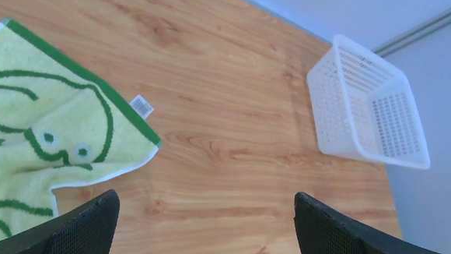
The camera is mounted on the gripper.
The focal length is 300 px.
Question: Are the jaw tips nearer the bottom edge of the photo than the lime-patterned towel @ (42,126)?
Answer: yes

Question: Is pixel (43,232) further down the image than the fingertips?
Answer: yes

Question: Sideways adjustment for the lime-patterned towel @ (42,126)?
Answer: left: 17.5 cm

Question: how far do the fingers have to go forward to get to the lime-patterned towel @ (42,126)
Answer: roughly 15.0 cm

